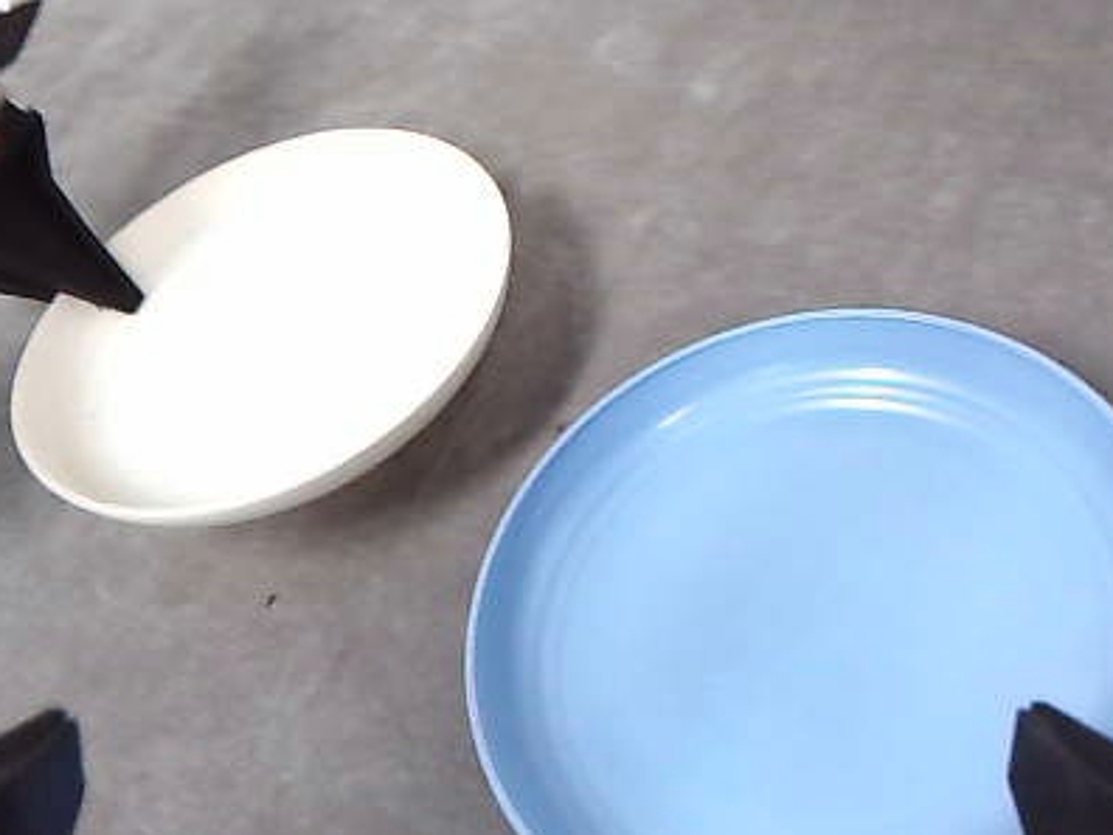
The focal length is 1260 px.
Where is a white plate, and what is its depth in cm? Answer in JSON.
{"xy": [327, 271], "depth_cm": 51.2}
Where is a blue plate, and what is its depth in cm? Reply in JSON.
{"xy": [782, 588], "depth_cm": 37.4}
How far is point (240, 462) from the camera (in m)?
0.468
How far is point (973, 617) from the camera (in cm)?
34.9
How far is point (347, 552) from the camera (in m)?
0.453
